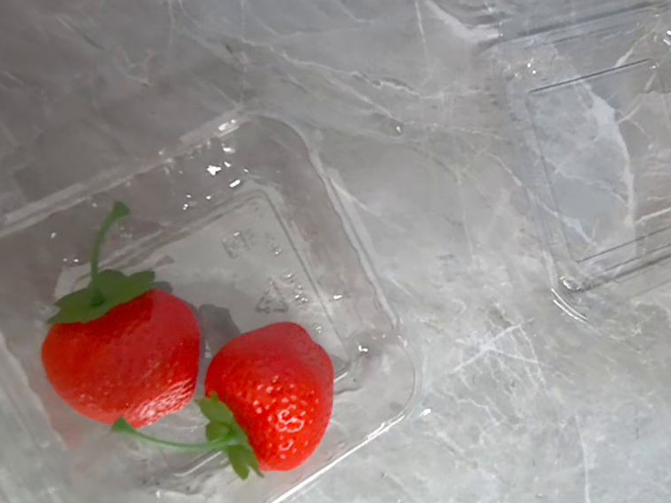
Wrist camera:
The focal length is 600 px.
the spot at pixel (300, 206) z distance from camera: 21.7 cm.
the container at pixel (273, 236) z distance from camera: 21.5 cm.
the spot at pixel (635, 366) z distance from camera: 23.2 cm.
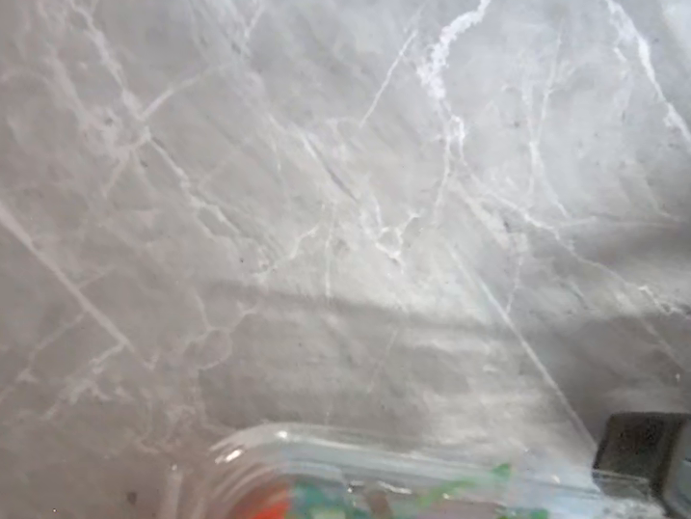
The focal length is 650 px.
the filled container at pixel (399, 448) z distance from camera: 13.7 cm.
the spot at pixel (293, 195) z distance from camera: 13.2 cm.
the spot at pixel (272, 121) z distance from camera: 13.1 cm.
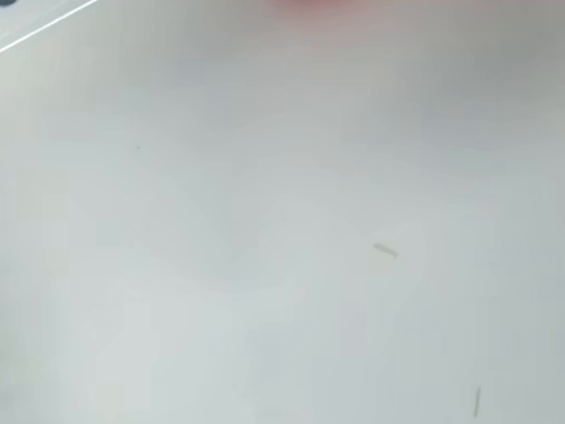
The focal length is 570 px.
the spot at pixel (160, 366) z distance from camera: 19.3 cm.
the spot at pixel (532, 209) z distance from camera: 18.4 cm.
the spot at pixel (290, 157) z distance from camera: 19.2 cm.
